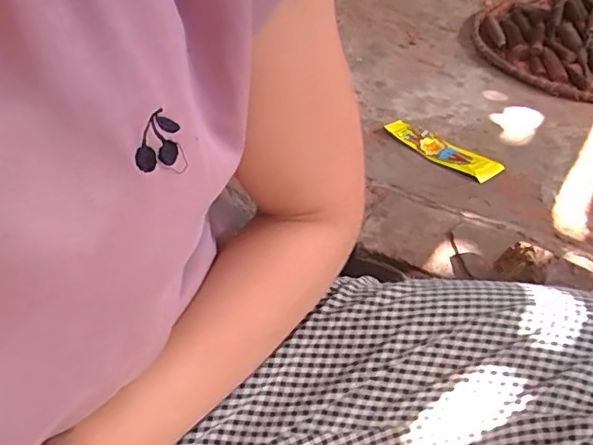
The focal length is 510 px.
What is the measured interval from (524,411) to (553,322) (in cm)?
7.3

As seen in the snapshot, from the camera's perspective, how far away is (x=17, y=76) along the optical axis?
154mm

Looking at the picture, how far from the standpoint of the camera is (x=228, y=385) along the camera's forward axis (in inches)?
11.77

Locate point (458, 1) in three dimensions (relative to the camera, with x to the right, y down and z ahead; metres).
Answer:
(0.375, -0.510, 1.174)

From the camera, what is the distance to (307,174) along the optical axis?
0.285 m

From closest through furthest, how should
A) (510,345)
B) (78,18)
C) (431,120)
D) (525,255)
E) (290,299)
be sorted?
(78,18), (290,299), (510,345), (525,255), (431,120)

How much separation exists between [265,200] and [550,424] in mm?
248

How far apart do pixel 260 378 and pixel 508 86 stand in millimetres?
767

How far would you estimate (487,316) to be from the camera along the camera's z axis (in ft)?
1.259

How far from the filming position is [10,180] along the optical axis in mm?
158

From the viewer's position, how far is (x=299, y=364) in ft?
1.239

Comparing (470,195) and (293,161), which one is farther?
(470,195)

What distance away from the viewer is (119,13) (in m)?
0.157

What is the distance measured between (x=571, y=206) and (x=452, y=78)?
0.370 metres

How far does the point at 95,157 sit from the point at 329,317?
26.2cm

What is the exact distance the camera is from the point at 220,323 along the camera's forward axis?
29.9cm

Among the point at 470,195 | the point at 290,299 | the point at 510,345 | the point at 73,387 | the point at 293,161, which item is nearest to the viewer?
the point at 73,387

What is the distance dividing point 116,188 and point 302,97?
120mm

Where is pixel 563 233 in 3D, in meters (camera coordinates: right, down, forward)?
(0.323, 0.014, 0.614)

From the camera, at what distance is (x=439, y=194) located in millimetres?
672

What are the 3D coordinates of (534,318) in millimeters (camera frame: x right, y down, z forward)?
(179, 73, 383)

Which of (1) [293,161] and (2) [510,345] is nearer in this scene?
(1) [293,161]

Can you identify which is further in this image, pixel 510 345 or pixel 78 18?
pixel 510 345
